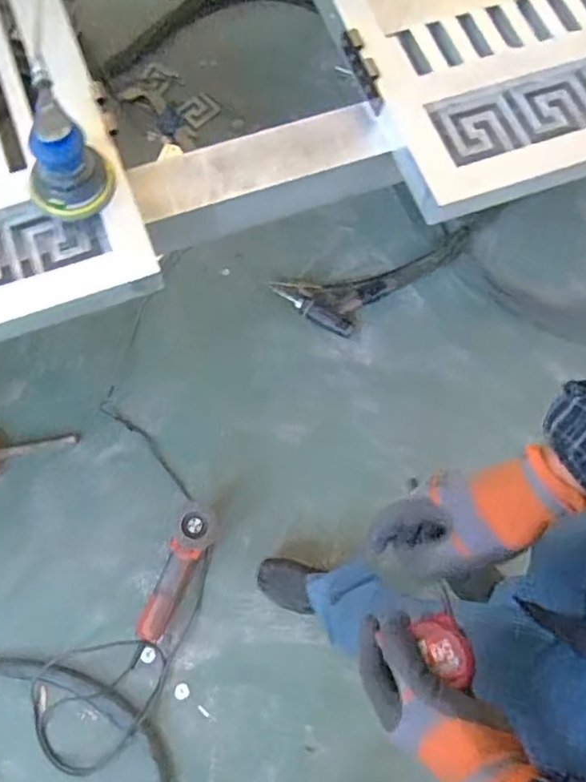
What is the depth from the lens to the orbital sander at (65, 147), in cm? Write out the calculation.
Edges: (32, 69), (114, 192)
Physical size parallel to the image plane ~ 20.0 cm
Size in the image = sqrt((114 - 32)**2 + (192 - 69)**2) = 148 px
Focal length ~ 580 px
Depth = focal length * physical size / size in the image = 580 * 20.0 / 148 = 78.4 cm
